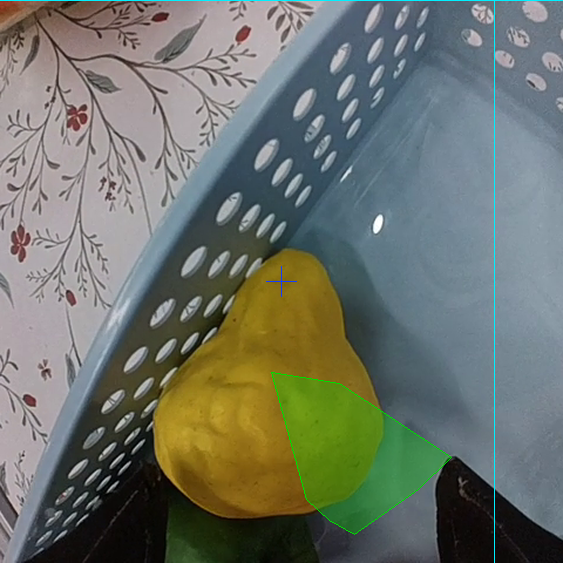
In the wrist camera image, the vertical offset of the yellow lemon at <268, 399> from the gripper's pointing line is 1.7 centimetres up.
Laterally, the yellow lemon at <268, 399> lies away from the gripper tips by 0.8 centimetres left.
